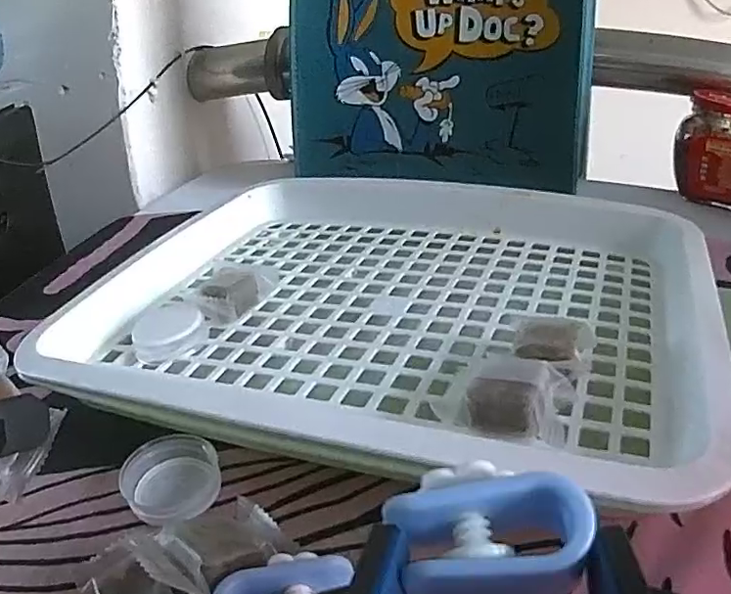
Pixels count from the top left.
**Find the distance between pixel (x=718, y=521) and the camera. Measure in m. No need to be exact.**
Around 0.17 meters.

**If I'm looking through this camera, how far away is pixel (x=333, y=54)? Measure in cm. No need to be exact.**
Roughly 50 centimeters from the viewpoint.

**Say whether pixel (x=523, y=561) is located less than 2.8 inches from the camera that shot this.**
No

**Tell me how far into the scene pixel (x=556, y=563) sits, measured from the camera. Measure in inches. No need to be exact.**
Roughly 4 inches from the viewpoint.

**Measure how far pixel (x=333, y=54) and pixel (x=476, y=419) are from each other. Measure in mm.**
~395 millimeters

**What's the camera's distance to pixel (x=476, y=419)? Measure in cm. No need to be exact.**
Roughly 21 centimeters.

